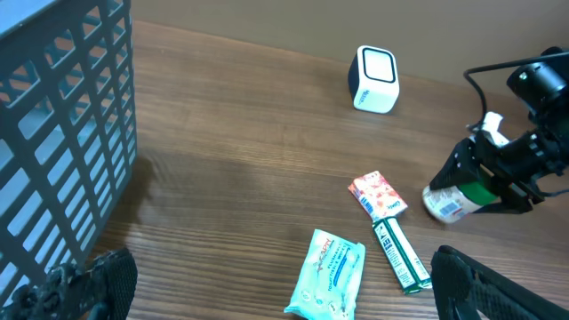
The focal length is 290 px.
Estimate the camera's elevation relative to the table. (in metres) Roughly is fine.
0.34 m

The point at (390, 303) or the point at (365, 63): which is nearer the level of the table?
the point at (390, 303)

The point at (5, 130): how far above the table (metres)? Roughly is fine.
0.22 m

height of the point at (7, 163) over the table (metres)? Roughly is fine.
0.20 m

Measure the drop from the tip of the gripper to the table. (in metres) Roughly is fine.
0.25 m

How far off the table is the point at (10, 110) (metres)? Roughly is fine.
0.23 m

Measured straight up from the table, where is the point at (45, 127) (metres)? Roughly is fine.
0.20 m

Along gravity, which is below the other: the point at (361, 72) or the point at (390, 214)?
the point at (390, 214)

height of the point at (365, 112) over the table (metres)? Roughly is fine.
0.00 m

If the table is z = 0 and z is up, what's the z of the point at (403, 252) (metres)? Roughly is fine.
0.03 m

